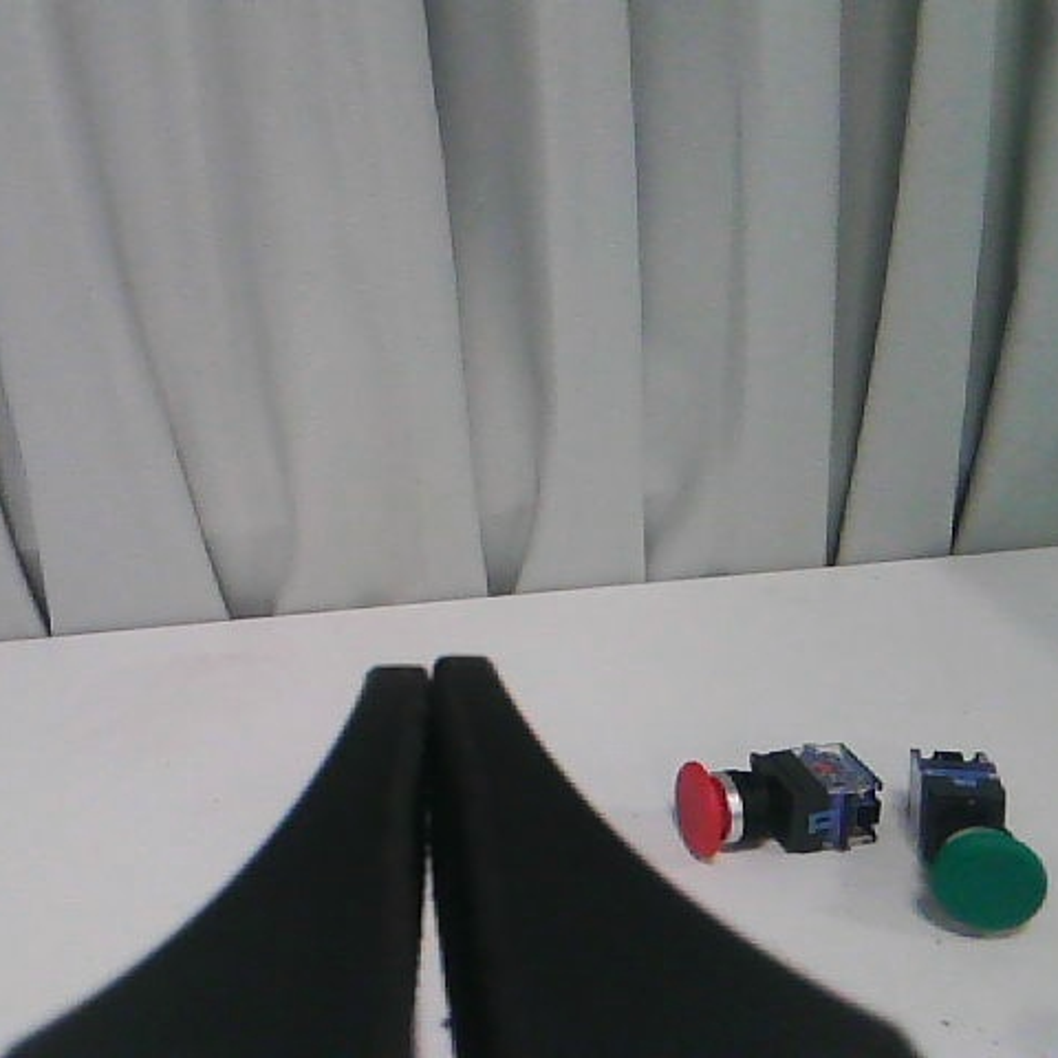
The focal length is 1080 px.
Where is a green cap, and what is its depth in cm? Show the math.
Position in the image: (988, 876)
Endpoints: (961, 920), (1016, 840)
Size in pixels = sqrt((1016 - 961)**2 + (920 - 840)**2) = 97 px
Real size ~ 3.5 cm
Depth = focal length * real size / size in pixels = 1080 * 3.5 / 97 = 39.0 cm
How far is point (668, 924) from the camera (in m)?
0.071
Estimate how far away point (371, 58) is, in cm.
55.1
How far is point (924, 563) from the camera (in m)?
0.697
